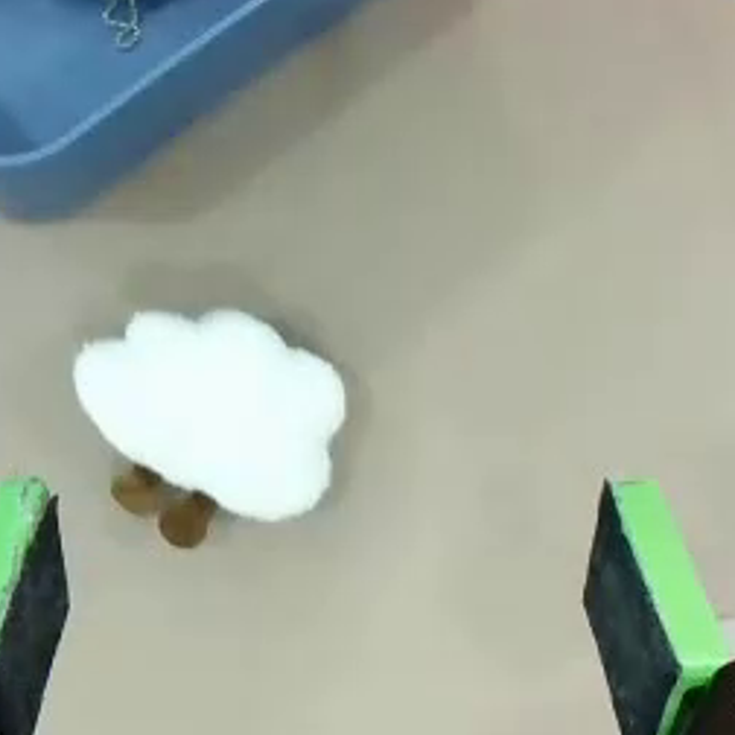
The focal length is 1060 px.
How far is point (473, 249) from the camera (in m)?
0.453
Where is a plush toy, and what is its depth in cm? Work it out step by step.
Location: (223, 418)
Edges: (113, 445), (340, 378)
Size in the image = √((340 - 113)² + (445 - 378)²) = 237 px
Real size ≈ 8.9 cm
Depth = focal length · real size / size in the image = 1060 · 8.9 / 237 = 39.8 cm
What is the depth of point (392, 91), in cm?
46.8
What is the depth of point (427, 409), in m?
0.433
